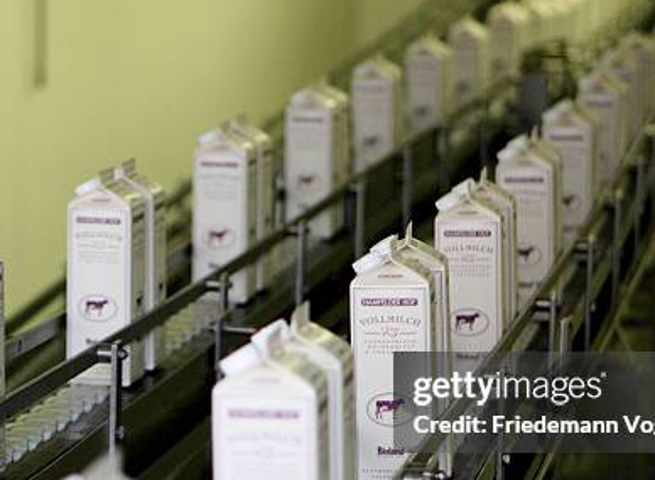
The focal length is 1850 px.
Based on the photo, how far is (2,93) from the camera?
754 centimetres

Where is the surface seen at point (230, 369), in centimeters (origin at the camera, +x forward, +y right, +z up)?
(226, -12, -16)

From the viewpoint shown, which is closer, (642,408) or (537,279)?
(642,408)

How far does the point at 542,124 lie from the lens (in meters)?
5.22

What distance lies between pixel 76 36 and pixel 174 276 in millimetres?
3866

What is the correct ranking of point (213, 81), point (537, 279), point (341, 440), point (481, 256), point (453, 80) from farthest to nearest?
1. point (213, 81)
2. point (453, 80)
3. point (537, 279)
4. point (481, 256)
5. point (341, 440)

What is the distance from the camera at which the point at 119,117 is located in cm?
907

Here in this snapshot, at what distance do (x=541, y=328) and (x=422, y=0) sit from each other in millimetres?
11999

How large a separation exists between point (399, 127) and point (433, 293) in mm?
3926

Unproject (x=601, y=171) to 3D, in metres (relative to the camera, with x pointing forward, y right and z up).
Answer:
(5.84, 0.86, 0.22)

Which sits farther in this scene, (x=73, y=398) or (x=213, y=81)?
(x=213, y=81)

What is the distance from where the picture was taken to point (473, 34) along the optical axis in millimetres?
8515

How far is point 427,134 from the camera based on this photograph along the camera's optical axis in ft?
21.1

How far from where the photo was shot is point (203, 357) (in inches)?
160

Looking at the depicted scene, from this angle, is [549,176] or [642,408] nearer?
[642,408]

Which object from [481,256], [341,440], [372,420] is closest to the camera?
[341,440]

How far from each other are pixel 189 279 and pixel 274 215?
1.54ft

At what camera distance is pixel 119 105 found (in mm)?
9087

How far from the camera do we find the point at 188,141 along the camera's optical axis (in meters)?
10.4

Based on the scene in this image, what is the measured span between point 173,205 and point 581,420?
2167 mm

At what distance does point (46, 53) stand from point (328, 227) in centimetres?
289

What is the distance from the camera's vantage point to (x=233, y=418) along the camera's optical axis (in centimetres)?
222

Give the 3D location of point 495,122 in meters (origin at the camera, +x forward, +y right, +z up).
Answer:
(7.65, 0.69, 0.48)
